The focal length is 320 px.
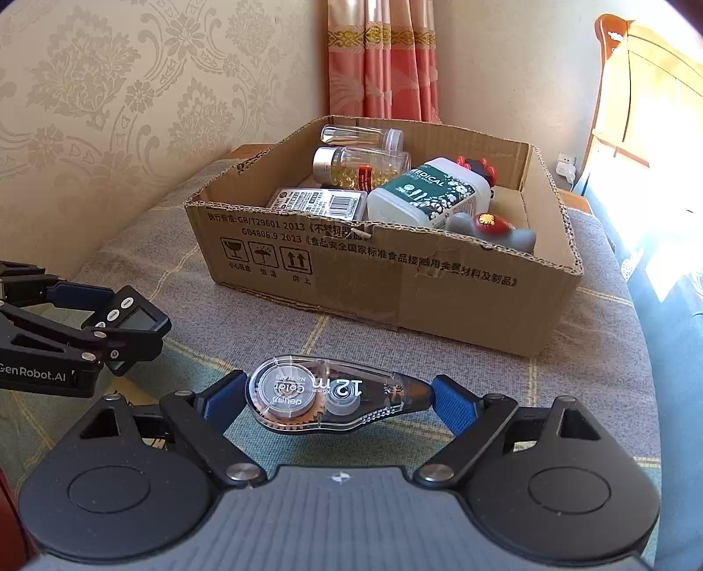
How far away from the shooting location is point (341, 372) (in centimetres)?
13.2

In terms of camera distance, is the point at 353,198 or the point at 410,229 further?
the point at 353,198

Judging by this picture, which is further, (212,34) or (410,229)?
(212,34)

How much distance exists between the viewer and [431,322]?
195mm

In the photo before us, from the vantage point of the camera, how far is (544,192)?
0.227m

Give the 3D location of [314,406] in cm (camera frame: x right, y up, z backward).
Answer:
(-1.0, -4.1, -12.3)

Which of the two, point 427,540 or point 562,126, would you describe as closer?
point 427,540

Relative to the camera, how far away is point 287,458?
0.159 metres

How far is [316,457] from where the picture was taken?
15.9 centimetres

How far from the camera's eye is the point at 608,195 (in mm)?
759

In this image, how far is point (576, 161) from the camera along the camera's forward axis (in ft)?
3.482

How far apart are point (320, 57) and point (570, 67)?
1.012 m

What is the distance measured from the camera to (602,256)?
26.3cm

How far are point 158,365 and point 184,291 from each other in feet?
0.241

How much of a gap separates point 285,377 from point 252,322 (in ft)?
0.350

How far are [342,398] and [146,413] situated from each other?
0.244ft

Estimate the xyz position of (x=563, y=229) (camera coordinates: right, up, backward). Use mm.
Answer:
(140, 45, -167)

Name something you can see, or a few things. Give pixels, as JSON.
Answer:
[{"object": "clear tape dispenser", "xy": [334, 395]}]
